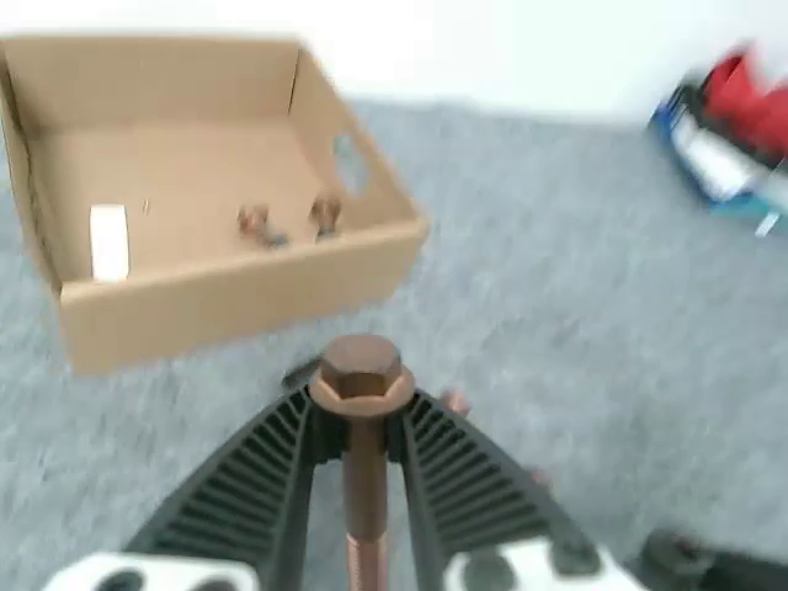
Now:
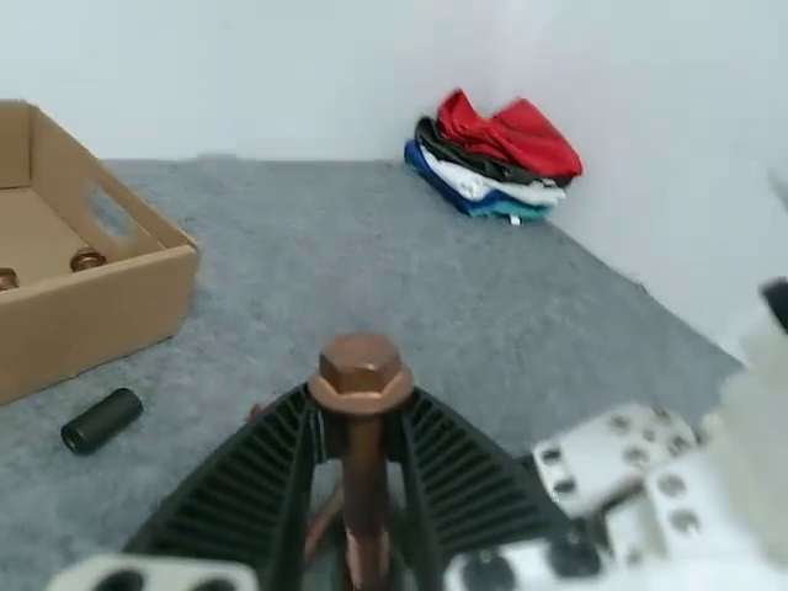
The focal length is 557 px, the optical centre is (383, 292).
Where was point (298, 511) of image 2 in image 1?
on the gripper
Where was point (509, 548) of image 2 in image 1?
on the gripper
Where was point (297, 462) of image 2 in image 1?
on the gripper
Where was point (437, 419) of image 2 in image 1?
on the gripper
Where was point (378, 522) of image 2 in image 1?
on the gripper
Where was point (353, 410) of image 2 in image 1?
moved
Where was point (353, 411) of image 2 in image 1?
moved
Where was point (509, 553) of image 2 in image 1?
on the gripper
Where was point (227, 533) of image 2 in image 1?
on the gripper
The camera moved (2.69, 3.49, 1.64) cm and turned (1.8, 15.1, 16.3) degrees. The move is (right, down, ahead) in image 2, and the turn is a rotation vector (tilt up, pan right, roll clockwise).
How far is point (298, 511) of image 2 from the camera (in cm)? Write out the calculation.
Match in image 1: it moves with the camera, so can't triangulate
Depth ≈ 9.8 cm
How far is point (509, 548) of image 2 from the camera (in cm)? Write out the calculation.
Match in image 1: it moves with the camera, so can't triangulate
Depth ≈ 7.8 cm
